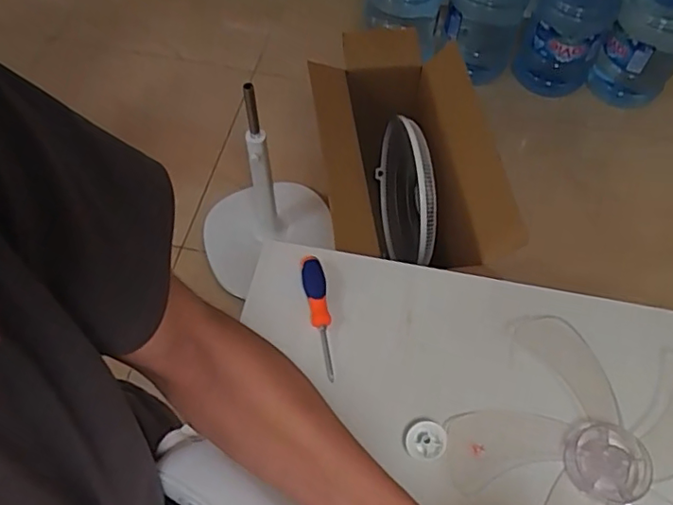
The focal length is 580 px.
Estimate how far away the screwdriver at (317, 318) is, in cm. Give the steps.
Edges: (308, 256), (333, 381)
Real size across the line of sight ≈ 17.9 cm
Size in the image = √((333 − 308)² + (381 − 256)²) = 127 px
Distance from the camera = focal length × real size / size in the image = 580 × 17.9 / 127 = 81.7 cm
